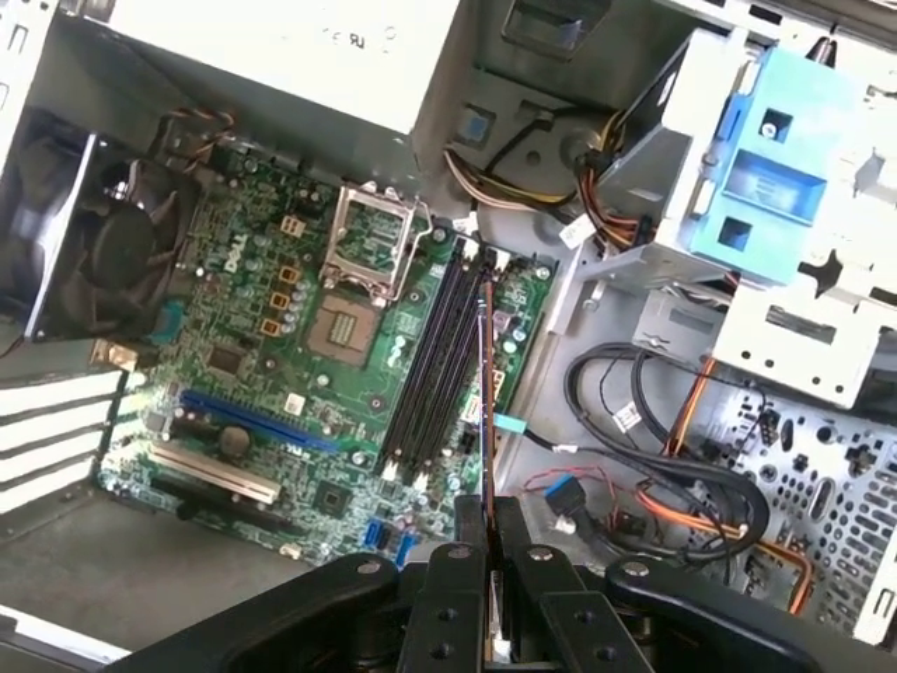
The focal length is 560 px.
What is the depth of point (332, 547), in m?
0.38
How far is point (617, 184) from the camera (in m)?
0.31
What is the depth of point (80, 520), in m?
0.34
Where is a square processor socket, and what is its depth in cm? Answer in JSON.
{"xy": [344, 328], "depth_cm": 36.7}
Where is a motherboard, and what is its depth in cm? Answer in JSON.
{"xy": [303, 419], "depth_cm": 37.2}
